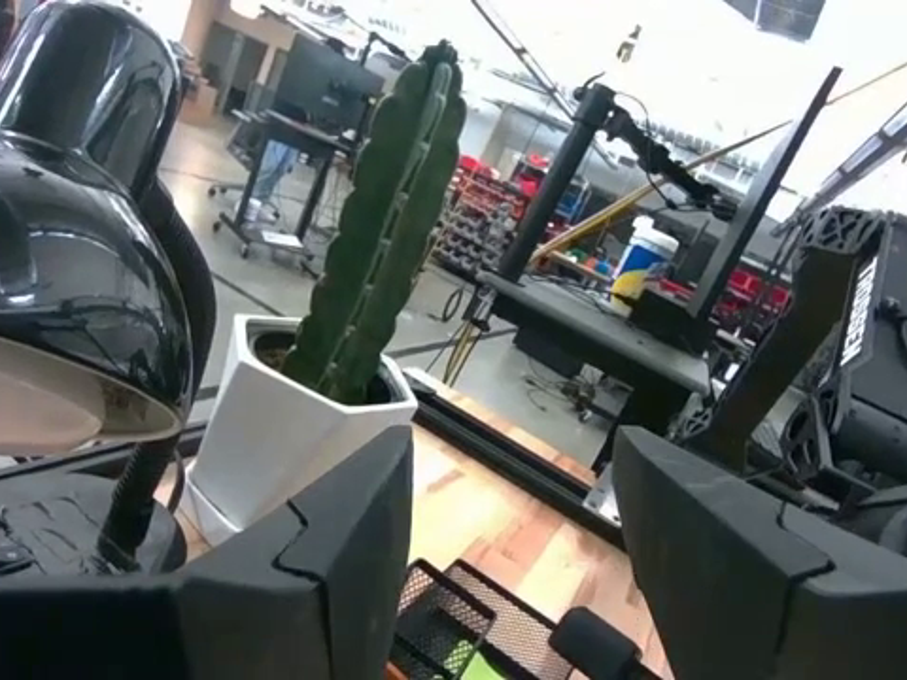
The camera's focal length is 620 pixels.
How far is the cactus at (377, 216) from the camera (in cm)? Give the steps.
Real size ≈ 5.9 cm
Edges: (344, 204), (429, 235)
Size in pixels = √((429 - 344)² + (235 - 204)²) = 90 px
Depth = focal length · real size / size in pixels = 620 · 5.9 / 90 = 40.6 cm
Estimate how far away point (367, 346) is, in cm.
42.0
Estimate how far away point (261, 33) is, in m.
4.365
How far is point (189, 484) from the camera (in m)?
0.426
